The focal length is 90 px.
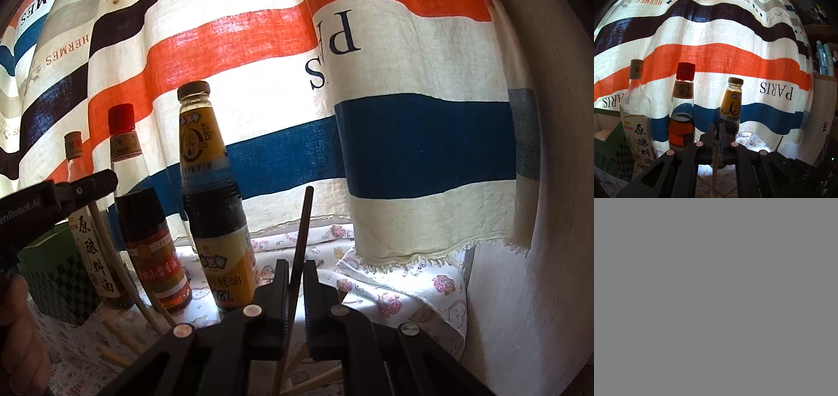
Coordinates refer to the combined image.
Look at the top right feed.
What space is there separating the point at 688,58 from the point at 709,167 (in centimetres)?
28.8

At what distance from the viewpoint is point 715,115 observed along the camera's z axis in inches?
8.28

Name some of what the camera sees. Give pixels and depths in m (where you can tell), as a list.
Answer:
- clear cooking-wine bottle (636, 115)
- yellow-labelled sauce bottle (732, 109): 0.187 m
- wooden chopstick (715, 164)
- red-capped oil bottle (682, 115): 0.167 m
- green checked box (607, 143)

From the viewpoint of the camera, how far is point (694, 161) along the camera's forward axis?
0.187ft

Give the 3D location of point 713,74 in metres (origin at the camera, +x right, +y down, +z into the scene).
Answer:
(-0.005, -0.056, 0.185)

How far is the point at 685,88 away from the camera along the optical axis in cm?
15.6

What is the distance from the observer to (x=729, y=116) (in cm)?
18.9

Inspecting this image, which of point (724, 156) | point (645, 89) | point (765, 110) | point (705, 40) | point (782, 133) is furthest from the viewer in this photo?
point (765, 110)

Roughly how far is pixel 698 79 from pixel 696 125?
10.9 cm

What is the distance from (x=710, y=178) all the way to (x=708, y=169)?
0.031 meters

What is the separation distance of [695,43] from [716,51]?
2.24 inches

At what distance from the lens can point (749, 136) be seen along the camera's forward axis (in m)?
0.358

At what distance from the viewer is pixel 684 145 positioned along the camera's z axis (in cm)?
16.9

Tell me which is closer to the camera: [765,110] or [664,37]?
[664,37]

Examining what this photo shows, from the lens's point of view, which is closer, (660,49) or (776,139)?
(660,49)

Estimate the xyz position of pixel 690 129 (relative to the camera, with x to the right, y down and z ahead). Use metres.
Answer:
(-0.049, 0.056, 0.178)

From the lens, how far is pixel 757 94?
26.7 centimetres

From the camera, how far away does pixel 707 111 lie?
208mm
